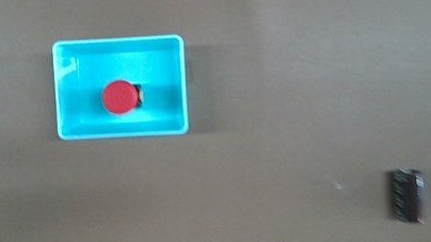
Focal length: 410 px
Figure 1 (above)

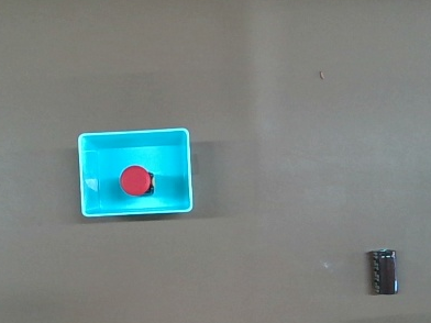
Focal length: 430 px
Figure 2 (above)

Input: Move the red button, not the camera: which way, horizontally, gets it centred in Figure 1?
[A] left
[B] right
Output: [B] right
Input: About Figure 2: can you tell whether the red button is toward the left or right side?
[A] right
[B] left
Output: [B] left
